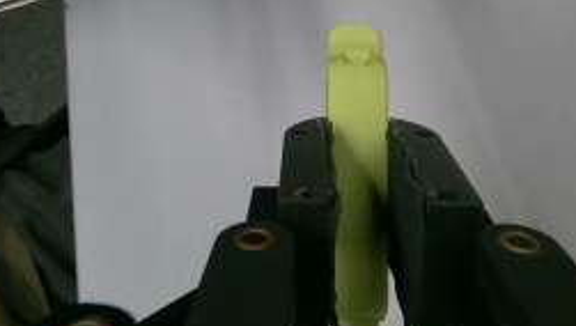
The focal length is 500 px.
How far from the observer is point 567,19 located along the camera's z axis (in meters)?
0.225

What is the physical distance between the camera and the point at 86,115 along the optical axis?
0.834 feet

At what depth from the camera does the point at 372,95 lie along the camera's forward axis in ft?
0.300

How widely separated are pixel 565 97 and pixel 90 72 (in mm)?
232

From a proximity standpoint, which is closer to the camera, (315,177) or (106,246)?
(315,177)

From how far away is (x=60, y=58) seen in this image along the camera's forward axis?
107.8 cm

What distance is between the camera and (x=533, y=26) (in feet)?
0.746

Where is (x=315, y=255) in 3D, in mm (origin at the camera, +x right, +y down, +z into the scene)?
(4, 13, 73)

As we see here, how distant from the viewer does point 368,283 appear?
8.9 centimetres

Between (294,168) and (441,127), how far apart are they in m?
0.156

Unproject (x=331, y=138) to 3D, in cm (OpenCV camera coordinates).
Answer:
(0.8, -0.4, 8.8)

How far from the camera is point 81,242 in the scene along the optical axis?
0.232m

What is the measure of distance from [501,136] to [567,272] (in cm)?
16.6

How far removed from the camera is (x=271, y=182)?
0.740 feet

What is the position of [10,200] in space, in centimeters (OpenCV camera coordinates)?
(-19.0, 2.5, 35.1)

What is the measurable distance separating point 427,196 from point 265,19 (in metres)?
0.204

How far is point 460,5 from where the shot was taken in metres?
0.238

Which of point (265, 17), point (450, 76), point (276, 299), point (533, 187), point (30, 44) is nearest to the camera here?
point (276, 299)

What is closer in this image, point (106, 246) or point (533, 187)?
point (533, 187)

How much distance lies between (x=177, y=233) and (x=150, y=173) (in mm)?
33

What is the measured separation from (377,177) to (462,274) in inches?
0.94

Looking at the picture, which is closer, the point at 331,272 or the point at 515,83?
the point at 331,272

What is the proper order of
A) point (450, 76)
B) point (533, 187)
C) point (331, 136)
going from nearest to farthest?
point (331, 136)
point (533, 187)
point (450, 76)
